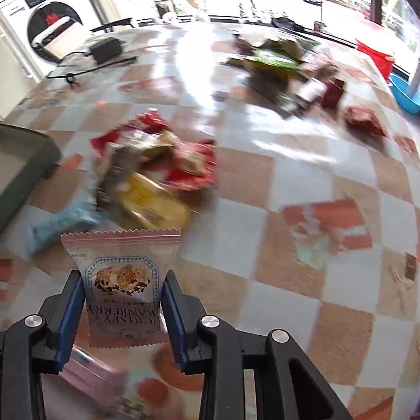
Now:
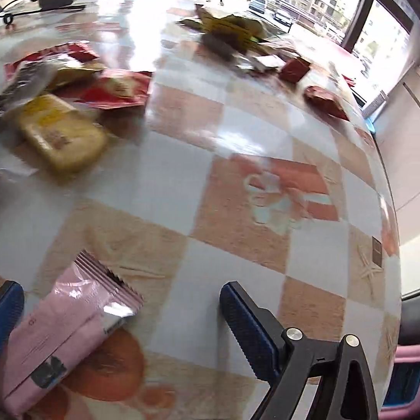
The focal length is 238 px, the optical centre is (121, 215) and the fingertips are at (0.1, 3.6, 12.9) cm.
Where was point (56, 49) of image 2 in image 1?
[131, 124]
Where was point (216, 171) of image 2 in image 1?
[269, 225]
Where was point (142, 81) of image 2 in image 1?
[207, 153]
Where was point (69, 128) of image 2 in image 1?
[160, 206]
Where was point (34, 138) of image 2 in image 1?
[136, 216]
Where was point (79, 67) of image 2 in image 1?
[155, 144]
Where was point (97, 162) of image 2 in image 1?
[184, 230]
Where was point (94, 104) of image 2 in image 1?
[175, 184]
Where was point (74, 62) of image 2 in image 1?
[150, 138]
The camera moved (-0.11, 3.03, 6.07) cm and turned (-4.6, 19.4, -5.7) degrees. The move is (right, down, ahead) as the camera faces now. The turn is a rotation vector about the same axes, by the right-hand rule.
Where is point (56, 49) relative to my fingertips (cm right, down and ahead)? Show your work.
Same point in image 1: (131, 124)
Lens distortion: too large to triangulate
Depth by eye ≈ 17.9 cm
Right of the camera ≈ -6.2 cm
Down from the camera ≈ -15.8 cm
From the fingertips = (right, down, depth) - fingertips = (-6.2, -15.8, 17.9) - (0.1, 3.6, 12.9) = (-6.3, -19.4, 5.0) cm
If I closed now, would that point be between the fingertips? no
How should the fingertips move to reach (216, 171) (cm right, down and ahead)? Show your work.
Same point in image 1: (269, 225)
Lens distortion: too large to triangulate
Depth by eye ≈ 14.1 cm
Right of the camera ≈ 6.0 cm
Down from the camera ≈ -2.8 cm
From the fingertips = (right, down, depth) - fingertips = (6.0, -2.8, 14.1) - (0.1, 3.6, 12.9) = (5.9, -6.4, 1.2) cm
If I closed now, would that point be between the fingertips? no
